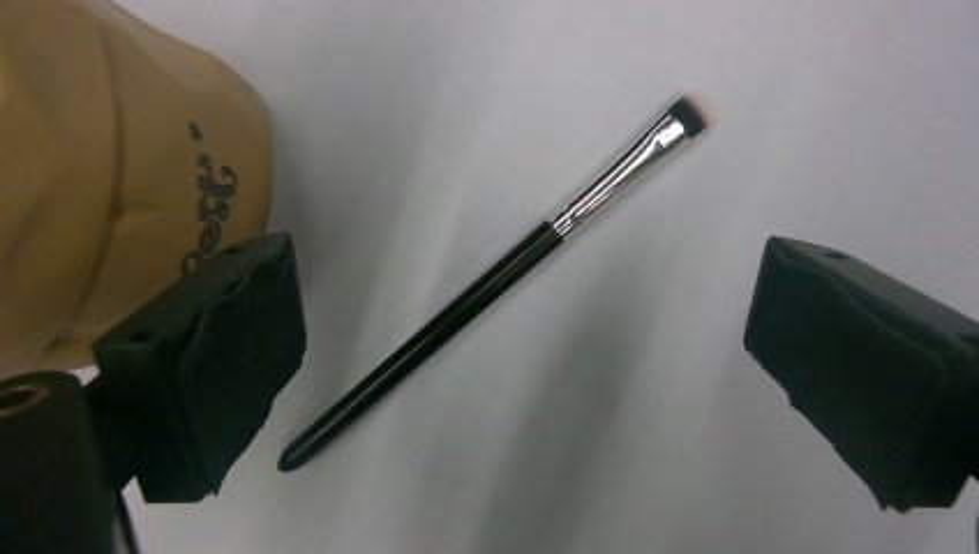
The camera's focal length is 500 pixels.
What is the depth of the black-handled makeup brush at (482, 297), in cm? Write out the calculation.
Actual span ≈ 15.2 cm
Endpoints: (287, 470), (699, 107)
Span in pixels = √((699 − 287)² + (470 − 107)²) = 549 px
Distance from the camera = focal length × actual span ÷ span in pixels = 500 × 15.2 ÷ 549 = 13.8 cm
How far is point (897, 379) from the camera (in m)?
0.06
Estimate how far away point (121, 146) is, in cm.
8.2
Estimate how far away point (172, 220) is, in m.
0.10
